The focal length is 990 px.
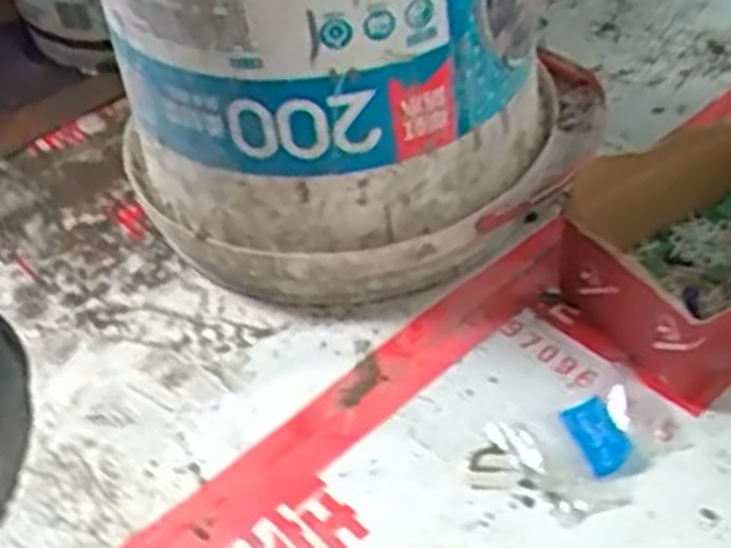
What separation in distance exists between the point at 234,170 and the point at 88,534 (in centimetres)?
23.1

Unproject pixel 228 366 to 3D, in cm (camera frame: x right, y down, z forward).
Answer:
(-8.8, 5.9, 63.7)

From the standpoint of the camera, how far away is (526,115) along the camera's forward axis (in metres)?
0.68

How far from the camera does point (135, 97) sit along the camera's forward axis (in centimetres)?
64.2

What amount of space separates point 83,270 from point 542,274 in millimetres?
331

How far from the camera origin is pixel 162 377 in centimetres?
63.0

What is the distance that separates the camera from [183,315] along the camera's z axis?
0.68 meters

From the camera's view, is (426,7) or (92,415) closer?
(426,7)

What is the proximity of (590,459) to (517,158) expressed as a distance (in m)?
0.22

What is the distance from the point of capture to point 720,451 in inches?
21.78

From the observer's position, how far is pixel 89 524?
1.846 feet

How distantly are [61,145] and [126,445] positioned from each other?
13.47 inches

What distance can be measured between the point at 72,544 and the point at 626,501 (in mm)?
308

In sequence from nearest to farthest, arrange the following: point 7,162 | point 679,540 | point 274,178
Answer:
1. point 679,540
2. point 274,178
3. point 7,162

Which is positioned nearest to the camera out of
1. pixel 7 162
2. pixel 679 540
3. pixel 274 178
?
pixel 679 540

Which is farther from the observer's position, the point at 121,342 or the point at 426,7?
the point at 121,342

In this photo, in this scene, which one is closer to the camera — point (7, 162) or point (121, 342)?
point (121, 342)

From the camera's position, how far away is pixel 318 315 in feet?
2.19

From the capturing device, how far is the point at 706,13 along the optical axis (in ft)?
3.08

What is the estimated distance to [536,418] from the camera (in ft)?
1.89

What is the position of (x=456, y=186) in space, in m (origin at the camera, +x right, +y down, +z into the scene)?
(0.060, -0.057, 0.641)

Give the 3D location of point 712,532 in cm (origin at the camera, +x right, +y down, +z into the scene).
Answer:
(18.6, 13.9, 51.9)

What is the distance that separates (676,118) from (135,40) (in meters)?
0.44
